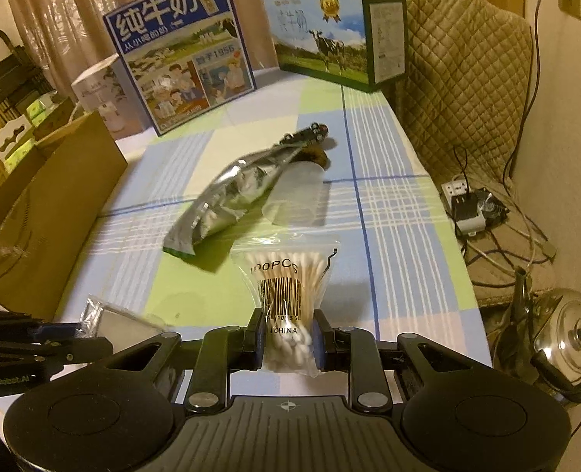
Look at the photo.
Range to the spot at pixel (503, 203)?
63.8 centimetres
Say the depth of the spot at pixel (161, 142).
49.3 centimetres
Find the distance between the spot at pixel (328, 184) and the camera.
33.2 centimetres
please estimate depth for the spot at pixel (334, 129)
40.3 centimetres
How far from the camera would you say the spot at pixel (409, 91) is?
57.9 centimetres
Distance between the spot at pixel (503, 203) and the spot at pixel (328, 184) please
62.7 centimetres
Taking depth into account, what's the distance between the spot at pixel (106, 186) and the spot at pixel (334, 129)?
38.1 centimetres
